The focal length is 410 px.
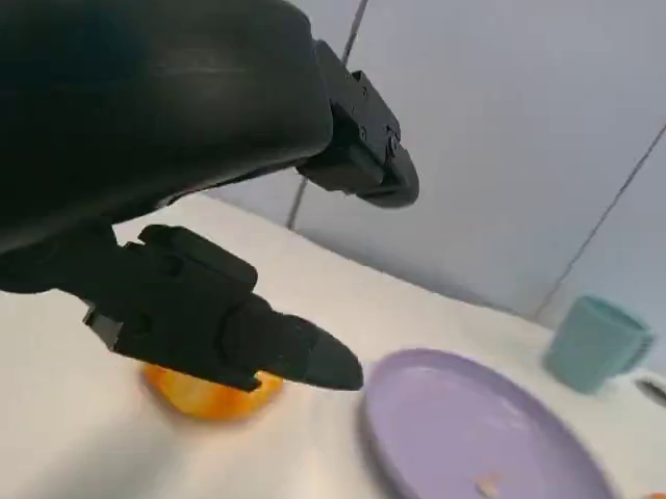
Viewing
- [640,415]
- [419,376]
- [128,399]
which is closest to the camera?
[128,399]

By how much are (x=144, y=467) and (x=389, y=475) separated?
15.1 centimetres

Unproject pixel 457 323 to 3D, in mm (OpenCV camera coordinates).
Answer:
(159, 98, 549)

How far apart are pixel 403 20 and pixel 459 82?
101 millimetres

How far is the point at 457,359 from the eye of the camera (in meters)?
0.406

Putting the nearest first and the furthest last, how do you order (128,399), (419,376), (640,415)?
1. (128,399)
2. (419,376)
3. (640,415)

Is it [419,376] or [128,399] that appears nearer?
[128,399]

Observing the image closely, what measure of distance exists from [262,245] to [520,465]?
1.197ft

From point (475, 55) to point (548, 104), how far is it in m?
0.109

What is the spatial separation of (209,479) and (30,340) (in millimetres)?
153

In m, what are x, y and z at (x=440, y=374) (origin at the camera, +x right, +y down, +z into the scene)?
(0.100, 0.122, 0.401)

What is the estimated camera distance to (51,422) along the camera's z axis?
0.228 m

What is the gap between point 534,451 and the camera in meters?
0.349

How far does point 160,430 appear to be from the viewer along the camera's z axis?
9.83 inches

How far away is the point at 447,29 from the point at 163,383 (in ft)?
1.575

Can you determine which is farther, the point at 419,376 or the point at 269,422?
the point at 419,376

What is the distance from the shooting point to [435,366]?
1.325 feet

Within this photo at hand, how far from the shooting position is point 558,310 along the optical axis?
61.6 centimetres

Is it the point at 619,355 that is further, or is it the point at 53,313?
the point at 619,355

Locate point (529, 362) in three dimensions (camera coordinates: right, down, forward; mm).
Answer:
(245, 144, 525)

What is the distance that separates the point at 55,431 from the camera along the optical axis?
0.225 metres

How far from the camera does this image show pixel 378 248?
0.625m

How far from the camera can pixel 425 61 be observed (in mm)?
502
